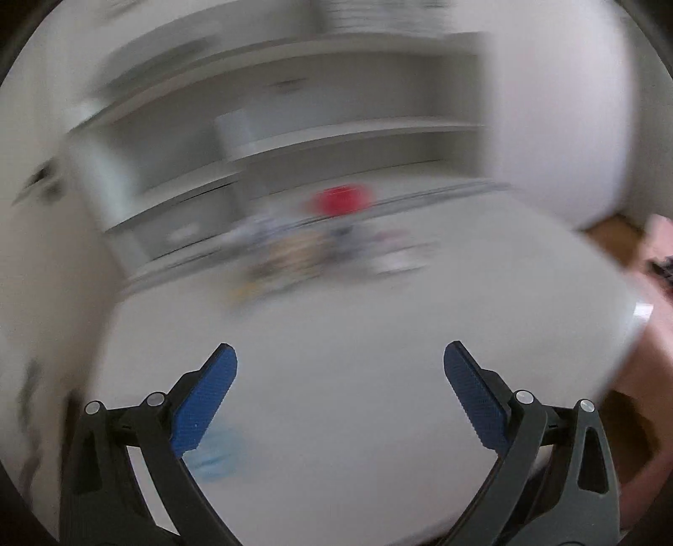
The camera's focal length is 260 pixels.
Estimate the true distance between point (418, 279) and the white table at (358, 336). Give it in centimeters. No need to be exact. approximately 10 cm
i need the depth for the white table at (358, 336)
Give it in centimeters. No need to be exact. approximately 24 cm
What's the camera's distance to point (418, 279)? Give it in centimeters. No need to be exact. approximately 28 cm
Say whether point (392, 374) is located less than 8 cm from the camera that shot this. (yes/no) no
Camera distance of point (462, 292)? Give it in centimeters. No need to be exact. approximately 26 cm
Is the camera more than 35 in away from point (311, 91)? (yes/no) no
